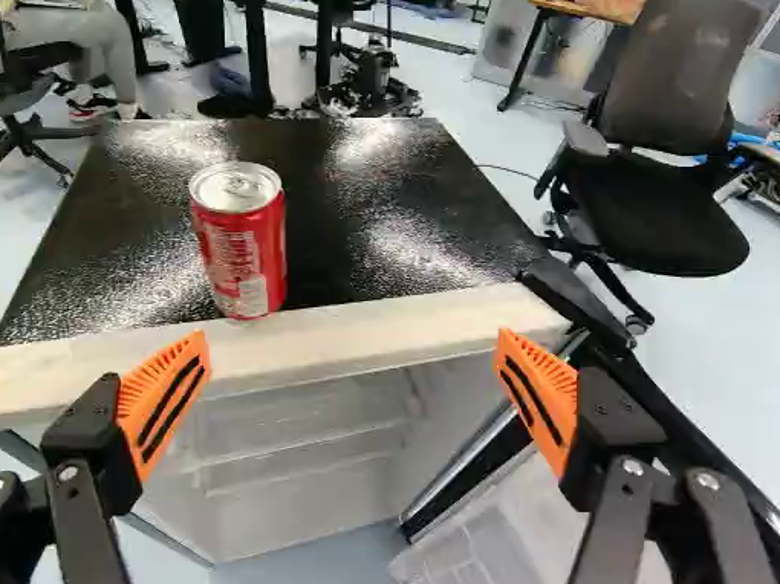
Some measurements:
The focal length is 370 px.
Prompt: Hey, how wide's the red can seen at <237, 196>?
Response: Something like 50 millimetres.

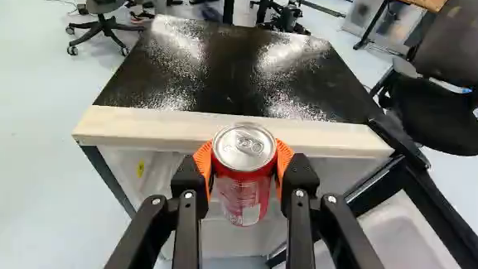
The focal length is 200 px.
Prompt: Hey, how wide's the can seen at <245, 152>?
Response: Something like 47 millimetres.

